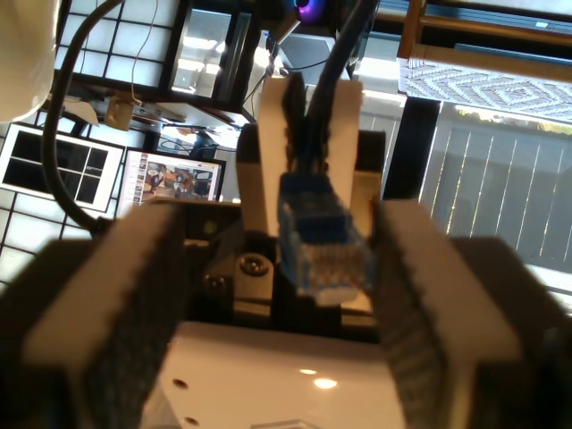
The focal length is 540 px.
1. what is distance of the point at (x=493, y=180) to the camera
No need to be exact.
9 feet
2. Which of these two is further from the camera: the point at (x=345, y=368), the point at (x=539, y=194)?
The point at (x=539, y=194)
3. quick check: the point at (x=204, y=346) or the point at (x=427, y=94) closer to cam?
The point at (x=204, y=346)
4. does the point at (x=479, y=208) sit further than 19 feet away from the lens
No
5. I want to know how far the point at (x=297, y=26) is from the point at (x=427, y=94). No need to be exact.
3 feet
